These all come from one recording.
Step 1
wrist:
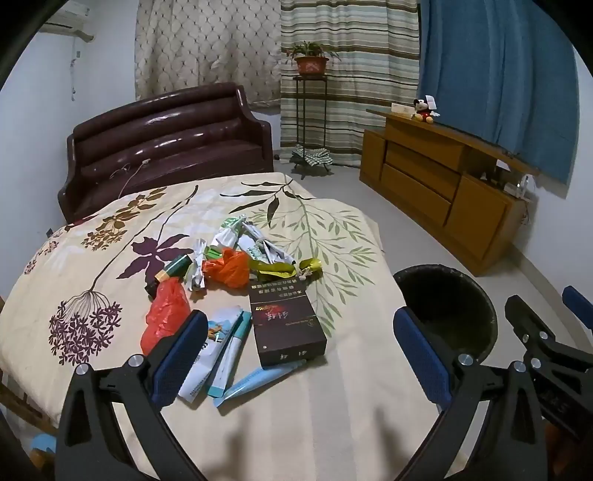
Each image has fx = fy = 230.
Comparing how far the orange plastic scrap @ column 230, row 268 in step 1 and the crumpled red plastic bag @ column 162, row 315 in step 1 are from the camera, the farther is the orange plastic scrap.
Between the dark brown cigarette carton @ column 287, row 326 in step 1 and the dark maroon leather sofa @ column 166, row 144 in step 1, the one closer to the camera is the dark brown cigarette carton.
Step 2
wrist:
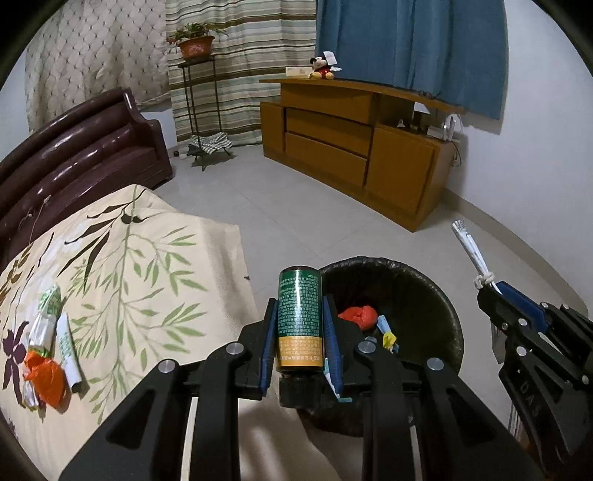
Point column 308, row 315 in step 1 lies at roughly 191mm from the camera.
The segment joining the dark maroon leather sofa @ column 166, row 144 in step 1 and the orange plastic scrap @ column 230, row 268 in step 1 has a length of 2041mm.
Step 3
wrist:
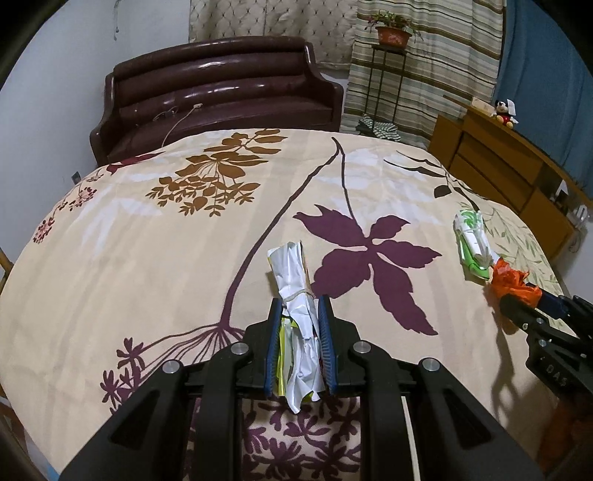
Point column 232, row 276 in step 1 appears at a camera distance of 233mm.
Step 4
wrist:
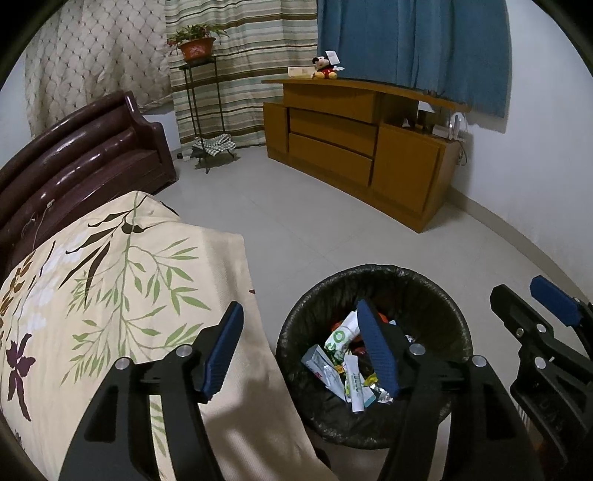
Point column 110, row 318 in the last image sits 143mm from the camera.
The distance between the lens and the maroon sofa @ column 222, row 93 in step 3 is 1437mm.
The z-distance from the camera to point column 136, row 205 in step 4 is 325mm.
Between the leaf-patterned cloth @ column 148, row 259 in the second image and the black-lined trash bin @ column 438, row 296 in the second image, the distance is 358mm.
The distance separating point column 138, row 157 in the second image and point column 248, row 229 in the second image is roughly 1090mm.
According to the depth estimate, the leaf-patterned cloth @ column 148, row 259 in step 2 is 188mm from the camera.
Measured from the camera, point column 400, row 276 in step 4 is 303mm away.
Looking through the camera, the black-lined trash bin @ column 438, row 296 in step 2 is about 272mm away.
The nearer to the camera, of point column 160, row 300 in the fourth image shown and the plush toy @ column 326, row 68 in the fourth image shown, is point column 160, row 300 in the fourth image shown.
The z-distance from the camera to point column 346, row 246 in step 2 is 1048mm.
